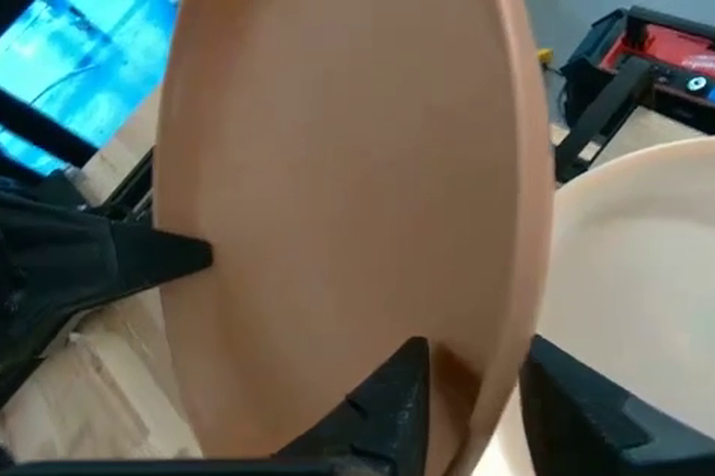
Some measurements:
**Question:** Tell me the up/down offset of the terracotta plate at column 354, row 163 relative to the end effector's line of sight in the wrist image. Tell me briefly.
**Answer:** The terracotta plate at column 354, row 163 is 3.5 cm up.

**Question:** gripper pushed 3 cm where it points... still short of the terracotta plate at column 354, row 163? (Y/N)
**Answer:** Y

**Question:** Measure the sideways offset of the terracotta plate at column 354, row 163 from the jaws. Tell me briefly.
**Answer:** I'd say 3.3 cm to the left.

